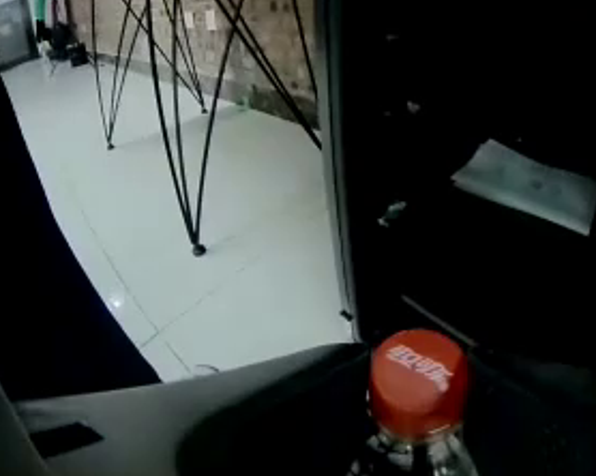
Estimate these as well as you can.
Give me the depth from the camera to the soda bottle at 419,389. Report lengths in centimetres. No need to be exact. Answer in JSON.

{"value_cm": 9}

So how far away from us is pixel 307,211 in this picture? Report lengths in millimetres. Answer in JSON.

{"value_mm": 861}

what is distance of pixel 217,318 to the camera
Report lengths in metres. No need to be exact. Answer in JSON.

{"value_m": 0.66}

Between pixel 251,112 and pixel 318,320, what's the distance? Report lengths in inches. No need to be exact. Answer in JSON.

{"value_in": 46}

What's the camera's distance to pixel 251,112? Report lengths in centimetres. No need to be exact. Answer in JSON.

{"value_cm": 149}

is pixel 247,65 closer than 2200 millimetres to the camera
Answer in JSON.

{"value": true}

